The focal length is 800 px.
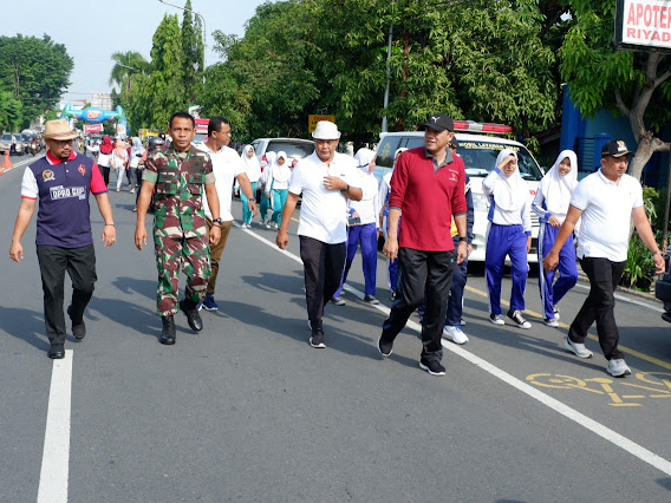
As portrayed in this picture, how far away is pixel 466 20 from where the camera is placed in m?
23.2

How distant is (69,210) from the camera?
6333 millimetres

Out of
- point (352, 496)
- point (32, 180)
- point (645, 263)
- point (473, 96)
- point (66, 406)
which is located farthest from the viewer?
point (473, 96)

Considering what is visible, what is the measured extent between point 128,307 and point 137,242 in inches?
73.0

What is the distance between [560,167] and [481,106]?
1467cm

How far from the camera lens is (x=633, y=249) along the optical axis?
11304 millimetres

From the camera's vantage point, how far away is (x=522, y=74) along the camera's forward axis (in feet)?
73.0

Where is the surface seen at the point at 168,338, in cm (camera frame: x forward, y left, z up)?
(681, 142, -74)

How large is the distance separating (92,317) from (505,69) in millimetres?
17632

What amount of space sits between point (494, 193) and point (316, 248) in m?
2.23

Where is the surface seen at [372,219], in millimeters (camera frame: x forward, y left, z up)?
(9214, -428, 373)

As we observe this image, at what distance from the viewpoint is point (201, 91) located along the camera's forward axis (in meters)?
39.1

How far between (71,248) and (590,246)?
4.10 metres

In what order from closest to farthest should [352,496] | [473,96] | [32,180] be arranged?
[352,496] → [32,180] → [473,96]

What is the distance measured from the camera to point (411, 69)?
76.4 ft

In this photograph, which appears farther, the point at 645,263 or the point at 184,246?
the point at 645,263

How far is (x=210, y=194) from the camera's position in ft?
23.4

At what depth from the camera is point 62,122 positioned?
6373mm

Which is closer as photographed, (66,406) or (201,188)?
(66,406)

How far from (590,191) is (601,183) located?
0.12 metres

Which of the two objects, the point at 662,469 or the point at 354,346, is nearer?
the point at 662,469

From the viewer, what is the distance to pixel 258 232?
15631 mm

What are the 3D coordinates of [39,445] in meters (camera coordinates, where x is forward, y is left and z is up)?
(4.50, 1.65, -1.09)
